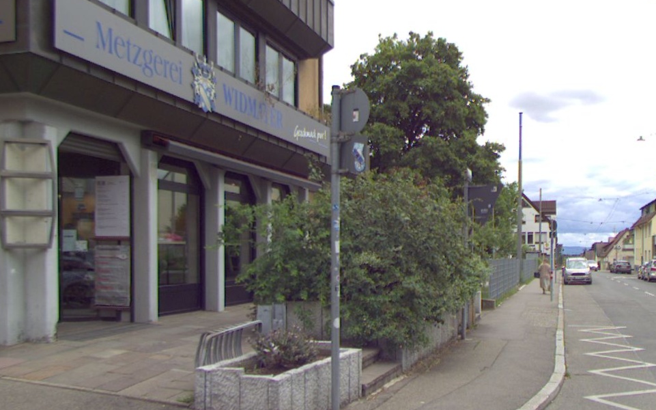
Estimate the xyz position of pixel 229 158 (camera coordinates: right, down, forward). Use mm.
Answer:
(-1605, -731, 11502)

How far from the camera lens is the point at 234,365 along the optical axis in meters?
5.91

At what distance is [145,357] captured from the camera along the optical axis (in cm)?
713

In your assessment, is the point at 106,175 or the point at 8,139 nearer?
the point at 8,139

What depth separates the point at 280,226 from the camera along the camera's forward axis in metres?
9.44

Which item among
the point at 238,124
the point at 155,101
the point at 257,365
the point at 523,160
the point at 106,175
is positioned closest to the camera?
the point at 257,365

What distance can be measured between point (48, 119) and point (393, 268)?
4.55m

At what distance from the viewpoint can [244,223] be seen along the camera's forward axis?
919 centimetres

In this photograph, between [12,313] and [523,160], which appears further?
[523,160]

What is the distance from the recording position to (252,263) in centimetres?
1017

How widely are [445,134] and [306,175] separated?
55.4 ft

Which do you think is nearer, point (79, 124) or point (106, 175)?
point (79, 124)

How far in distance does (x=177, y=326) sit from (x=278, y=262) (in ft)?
5.46

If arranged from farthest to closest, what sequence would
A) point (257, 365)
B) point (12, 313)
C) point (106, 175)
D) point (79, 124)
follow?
point (106, 175) → point (79, 124) → point (12, 313) → point (257, 365)

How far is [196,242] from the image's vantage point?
1190 cm

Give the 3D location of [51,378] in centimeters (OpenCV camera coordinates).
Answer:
(-250, 153, 625)

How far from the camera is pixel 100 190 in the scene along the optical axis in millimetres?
10153

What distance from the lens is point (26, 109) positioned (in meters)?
8.04

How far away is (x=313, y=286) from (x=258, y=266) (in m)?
0.88

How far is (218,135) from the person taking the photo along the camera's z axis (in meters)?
11.4

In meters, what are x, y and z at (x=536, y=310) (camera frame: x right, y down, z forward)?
(5.89, 2.87, 18.61)

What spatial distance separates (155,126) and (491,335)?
7108 mm

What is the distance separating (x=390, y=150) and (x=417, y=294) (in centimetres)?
1805
